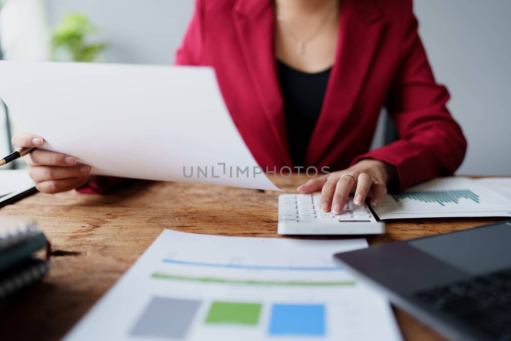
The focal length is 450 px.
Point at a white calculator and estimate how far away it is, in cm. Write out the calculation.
Position in the image: (321, 222)
Edge pixels: (279, 213), (384, 225)
Size in pixels = √((384 − 279)² + (225 − 213)²) = 106 px
Physical size ≈ 12.0 cm
Distance from the camera = focal length × physical size / size in pixels = 450 × 12.0 / 106 = 50.9 cm
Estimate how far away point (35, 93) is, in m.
0.509
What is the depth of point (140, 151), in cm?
53.6
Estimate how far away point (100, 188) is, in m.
0.655
